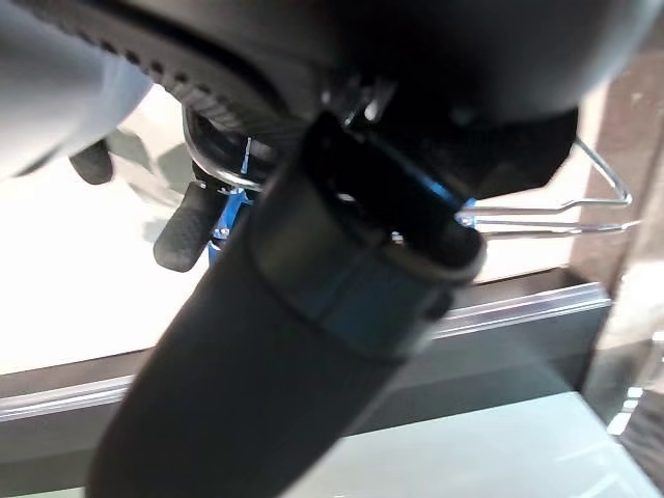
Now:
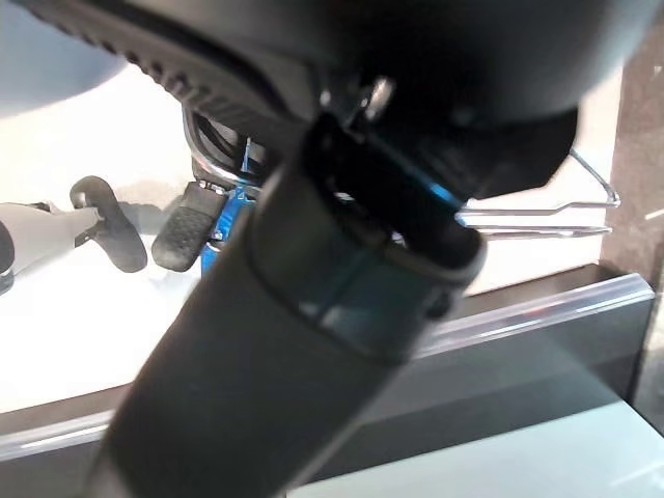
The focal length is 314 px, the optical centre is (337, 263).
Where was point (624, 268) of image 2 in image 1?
[585, 274]
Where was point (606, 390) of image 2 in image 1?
[559, 381]
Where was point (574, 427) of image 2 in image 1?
[527, 411]
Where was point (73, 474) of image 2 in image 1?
[71, 435]
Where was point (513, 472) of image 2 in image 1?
[469, 447]
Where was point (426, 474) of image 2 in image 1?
[394, 445]
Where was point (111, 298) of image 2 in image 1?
[107, 276]
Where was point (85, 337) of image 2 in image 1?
[82, 311]
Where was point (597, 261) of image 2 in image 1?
[564, 265]
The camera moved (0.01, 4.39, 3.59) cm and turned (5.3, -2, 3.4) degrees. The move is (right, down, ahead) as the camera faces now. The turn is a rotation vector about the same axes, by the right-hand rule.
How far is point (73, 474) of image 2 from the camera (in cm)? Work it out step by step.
In image 1: (71, 435)
Lens distortion: too large to triangulate
Depth ≈ 59.4 cm
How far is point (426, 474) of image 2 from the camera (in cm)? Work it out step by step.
In image 1: (394, 445)
Lens distortion: small
Without the rotation = (394, 445) rotated by (-5.3, 2, -3.4) degrees = (422, 483)
Disparity in y = 483 − 474 = 9 px, too small to triangulate
Depth ≈ 64.2 cm
